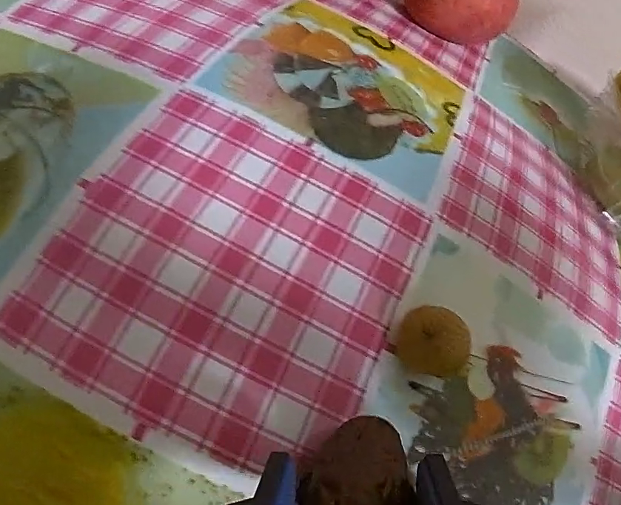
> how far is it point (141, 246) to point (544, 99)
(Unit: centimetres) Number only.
30
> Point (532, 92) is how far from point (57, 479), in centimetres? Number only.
36
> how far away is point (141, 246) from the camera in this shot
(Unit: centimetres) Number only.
15
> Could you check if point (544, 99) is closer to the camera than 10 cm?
Nope
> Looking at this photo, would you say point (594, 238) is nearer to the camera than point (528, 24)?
Yep
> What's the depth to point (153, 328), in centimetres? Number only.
14
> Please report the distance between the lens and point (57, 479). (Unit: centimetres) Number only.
11
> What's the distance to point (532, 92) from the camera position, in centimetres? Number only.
30
